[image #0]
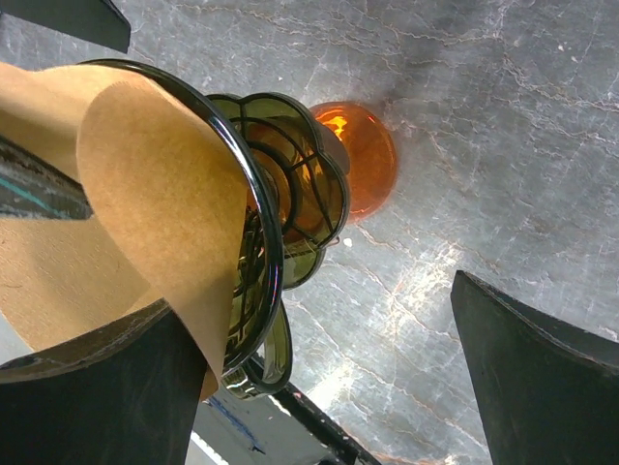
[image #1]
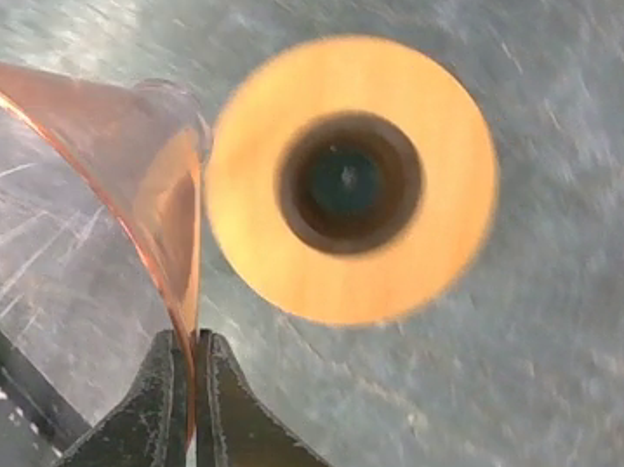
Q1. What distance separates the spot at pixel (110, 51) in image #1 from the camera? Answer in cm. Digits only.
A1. 44.7

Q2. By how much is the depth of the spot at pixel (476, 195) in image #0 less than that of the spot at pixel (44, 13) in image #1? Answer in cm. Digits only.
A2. 15.9

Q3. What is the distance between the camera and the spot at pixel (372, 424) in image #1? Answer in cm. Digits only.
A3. 48.4

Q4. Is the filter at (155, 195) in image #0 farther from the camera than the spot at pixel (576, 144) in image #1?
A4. no

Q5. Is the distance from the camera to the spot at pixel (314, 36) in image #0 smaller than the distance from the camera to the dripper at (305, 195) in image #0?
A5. no

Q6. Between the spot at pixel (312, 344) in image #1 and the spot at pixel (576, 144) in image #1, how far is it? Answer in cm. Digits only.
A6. 19.6

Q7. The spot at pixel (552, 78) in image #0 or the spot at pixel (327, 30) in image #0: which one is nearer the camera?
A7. spot at pixel (552, 78) in image #0

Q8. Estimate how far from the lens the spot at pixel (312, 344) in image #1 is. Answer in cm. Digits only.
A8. 47.5

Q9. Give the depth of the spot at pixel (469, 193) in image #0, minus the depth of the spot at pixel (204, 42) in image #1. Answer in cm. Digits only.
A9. -16.4

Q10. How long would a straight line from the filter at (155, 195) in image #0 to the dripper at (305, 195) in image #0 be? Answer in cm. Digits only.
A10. 8.7

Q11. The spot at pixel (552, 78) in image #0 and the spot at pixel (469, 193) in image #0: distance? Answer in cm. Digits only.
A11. 8.7

